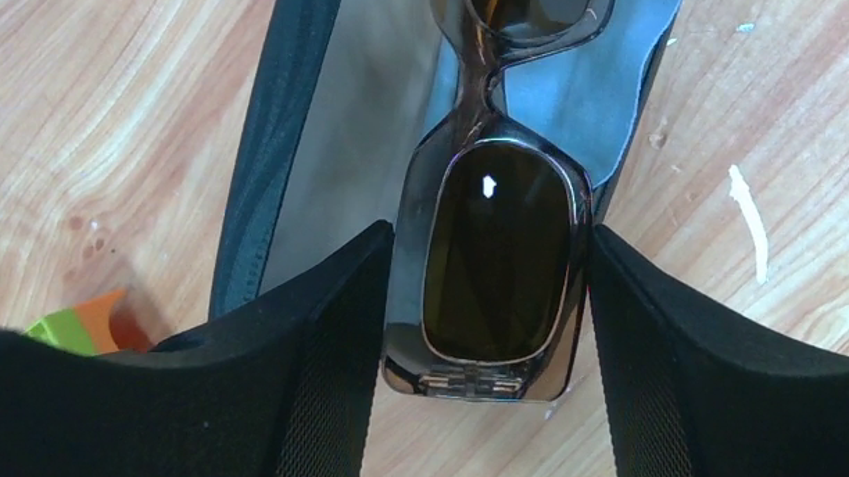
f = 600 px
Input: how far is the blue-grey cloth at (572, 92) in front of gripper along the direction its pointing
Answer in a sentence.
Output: The remaining forward travel before the fingers are even with the blue-grey cloth at (572, 92) is 2 cm.
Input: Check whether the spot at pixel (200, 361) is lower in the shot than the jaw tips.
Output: Yes.
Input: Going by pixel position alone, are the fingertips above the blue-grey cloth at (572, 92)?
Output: No.
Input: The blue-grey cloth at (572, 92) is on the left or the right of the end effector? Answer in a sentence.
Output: For alignment with the blue-grey cloth at (572, 92), the direction of travel is right.
